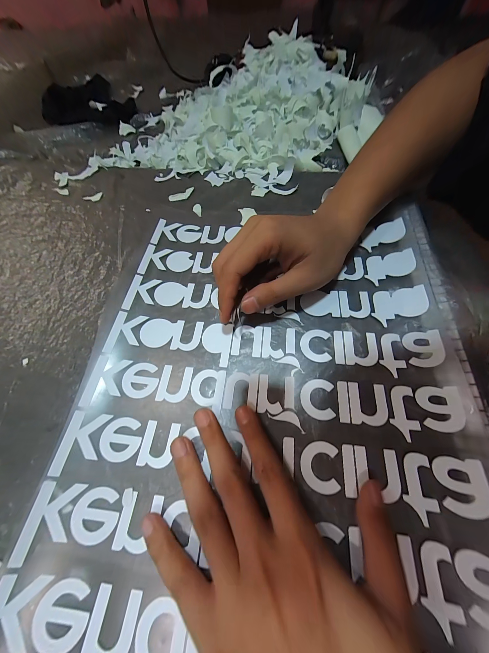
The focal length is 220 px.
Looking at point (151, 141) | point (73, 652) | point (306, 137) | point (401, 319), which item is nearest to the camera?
point (73, 652)

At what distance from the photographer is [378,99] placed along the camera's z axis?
0.396 m

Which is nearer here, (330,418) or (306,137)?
(330,418)

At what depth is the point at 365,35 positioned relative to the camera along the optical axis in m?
0.507

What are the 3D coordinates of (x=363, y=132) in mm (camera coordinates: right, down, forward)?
(189, -307, 348)

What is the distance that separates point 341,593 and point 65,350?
26.9 centimetres

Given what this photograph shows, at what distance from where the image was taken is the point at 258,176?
327 millimetres

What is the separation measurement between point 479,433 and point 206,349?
221 mm

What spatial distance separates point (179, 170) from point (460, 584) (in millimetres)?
506

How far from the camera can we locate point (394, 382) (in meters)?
0.179

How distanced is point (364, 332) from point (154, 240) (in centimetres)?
25.3

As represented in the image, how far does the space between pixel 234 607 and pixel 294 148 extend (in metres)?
0.492

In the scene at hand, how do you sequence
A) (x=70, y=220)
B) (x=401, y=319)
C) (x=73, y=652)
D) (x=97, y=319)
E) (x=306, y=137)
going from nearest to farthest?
(x=73, y=652)
(x=401, y=319)
(x=97, y=319)
(x=70, y=220)
(x=306, y=137)

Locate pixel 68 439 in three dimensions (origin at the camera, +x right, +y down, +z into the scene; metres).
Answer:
(-0.134, 0.086, 0.168)

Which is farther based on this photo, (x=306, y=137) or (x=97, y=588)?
(x=306, y=137)

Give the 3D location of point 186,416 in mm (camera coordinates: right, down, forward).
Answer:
(-47, 73, 180)

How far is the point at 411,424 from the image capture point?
0.163 m

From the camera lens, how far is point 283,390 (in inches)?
7.29

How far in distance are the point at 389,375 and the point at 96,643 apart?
0.253 metres

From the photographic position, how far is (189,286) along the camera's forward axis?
24.1 centimetres

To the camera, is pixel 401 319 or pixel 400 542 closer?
pixel 400 542

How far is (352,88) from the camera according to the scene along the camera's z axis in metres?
0.365

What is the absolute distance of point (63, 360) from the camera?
0.209 meters
